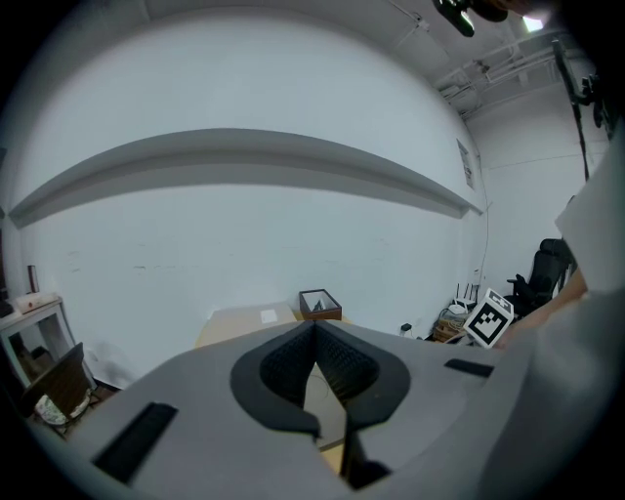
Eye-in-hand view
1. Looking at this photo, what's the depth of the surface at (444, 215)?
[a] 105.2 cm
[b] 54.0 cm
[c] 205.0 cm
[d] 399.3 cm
a
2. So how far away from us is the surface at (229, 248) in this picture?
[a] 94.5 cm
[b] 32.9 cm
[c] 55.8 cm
c
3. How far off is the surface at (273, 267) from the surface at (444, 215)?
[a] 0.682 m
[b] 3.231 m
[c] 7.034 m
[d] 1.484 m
d
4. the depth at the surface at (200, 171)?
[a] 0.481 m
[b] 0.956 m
a
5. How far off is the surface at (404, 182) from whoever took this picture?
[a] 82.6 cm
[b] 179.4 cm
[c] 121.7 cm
a
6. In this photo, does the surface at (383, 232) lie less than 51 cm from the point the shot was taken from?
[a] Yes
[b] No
b
